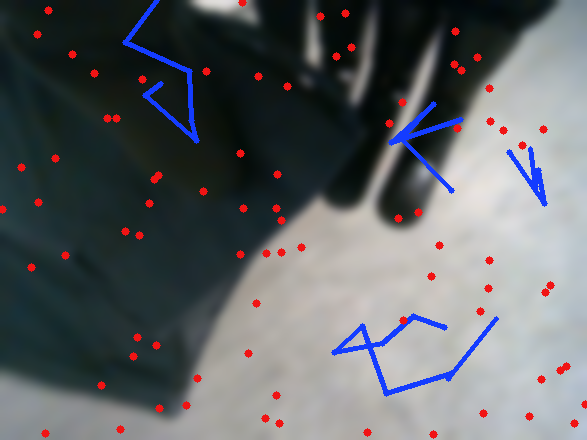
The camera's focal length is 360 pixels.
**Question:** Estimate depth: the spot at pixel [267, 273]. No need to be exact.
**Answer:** About 596 millimetres from the camera.

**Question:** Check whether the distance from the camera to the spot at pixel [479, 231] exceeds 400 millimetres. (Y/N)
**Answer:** Y

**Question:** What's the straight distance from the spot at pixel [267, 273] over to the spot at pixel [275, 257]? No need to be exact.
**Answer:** Close to 32 millimetres.

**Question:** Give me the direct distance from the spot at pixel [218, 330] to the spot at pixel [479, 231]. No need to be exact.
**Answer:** Close to 472 millimetres.

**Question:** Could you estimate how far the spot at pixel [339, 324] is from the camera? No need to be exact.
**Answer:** 558 millimetres, roughly.

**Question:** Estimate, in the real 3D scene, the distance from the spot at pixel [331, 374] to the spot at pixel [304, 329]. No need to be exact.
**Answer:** 75 millimetres or so.

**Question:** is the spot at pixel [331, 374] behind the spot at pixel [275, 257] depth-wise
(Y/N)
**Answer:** N

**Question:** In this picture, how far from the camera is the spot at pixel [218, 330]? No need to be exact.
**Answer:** About 553 millimetres.

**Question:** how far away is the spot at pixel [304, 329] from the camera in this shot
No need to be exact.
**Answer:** Around 555 millimetres.

